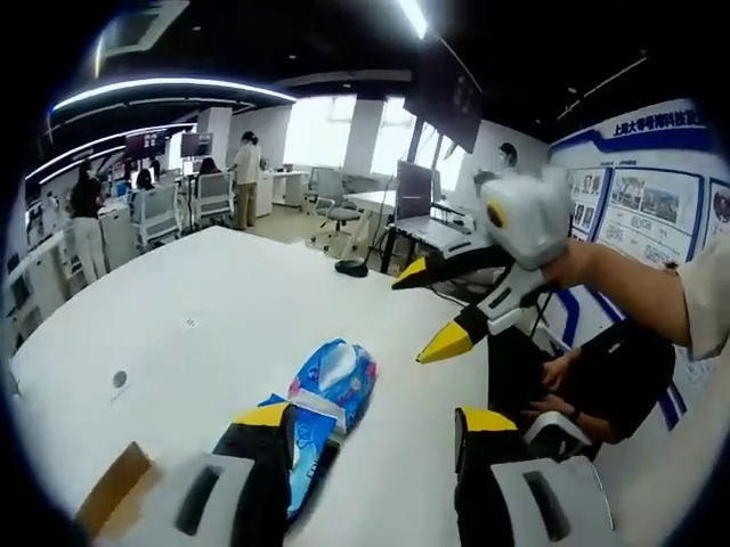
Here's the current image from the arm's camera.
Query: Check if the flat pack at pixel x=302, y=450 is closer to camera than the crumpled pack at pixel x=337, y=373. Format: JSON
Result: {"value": true}
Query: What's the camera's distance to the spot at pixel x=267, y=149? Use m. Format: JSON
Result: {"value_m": 4.09}
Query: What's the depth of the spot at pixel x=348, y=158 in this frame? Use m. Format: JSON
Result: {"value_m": 3.94}
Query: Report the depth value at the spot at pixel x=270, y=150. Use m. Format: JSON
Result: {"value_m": 4.09}
